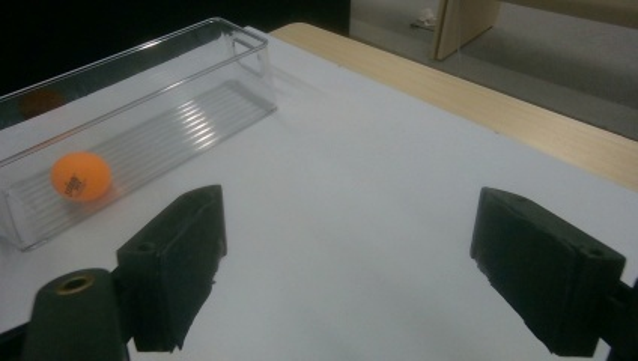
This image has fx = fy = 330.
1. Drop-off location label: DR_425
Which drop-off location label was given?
DR_425
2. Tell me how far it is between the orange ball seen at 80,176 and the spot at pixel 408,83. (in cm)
roughly 35.3 cm
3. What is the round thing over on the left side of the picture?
It is an orange ball that looks like a ping-pong ball.
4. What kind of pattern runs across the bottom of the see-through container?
Parallel raised ridges
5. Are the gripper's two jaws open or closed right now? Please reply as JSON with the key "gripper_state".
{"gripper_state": "open"}
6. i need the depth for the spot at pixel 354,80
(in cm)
roughly 37.9 cm
